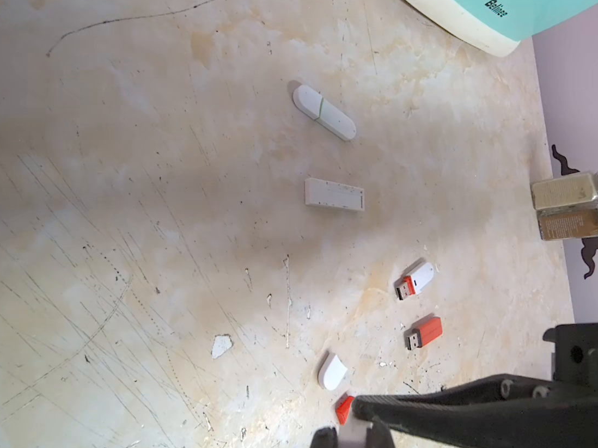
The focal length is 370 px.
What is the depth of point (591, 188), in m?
0.536
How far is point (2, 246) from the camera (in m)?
0.152
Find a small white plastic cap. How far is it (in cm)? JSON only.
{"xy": [332, 372], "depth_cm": 26.2}
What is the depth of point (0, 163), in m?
0.153
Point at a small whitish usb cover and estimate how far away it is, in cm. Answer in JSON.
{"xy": [310, 102], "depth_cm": 26.7}
